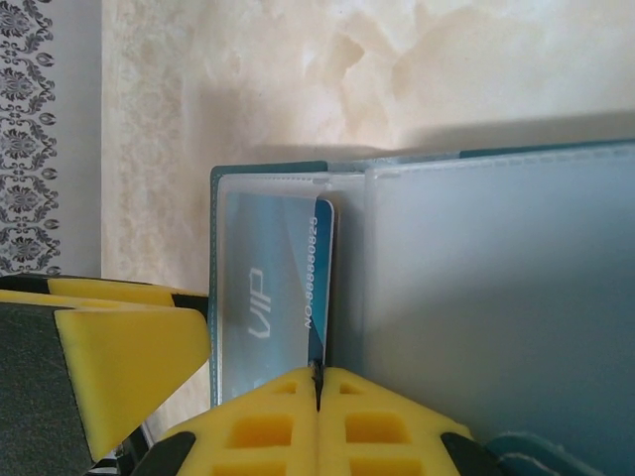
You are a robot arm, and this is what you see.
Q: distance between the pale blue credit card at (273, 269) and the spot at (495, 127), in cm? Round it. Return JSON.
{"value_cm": 7}

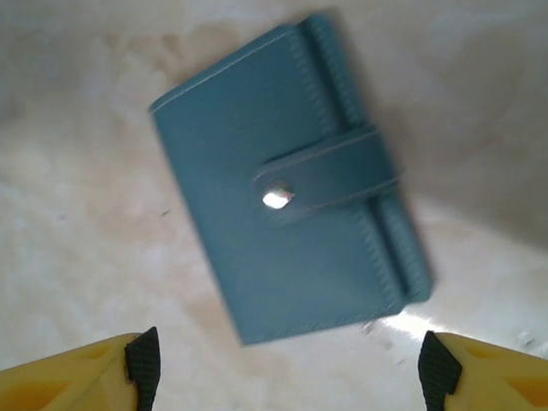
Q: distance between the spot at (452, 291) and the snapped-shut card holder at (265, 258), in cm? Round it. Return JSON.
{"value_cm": 7}

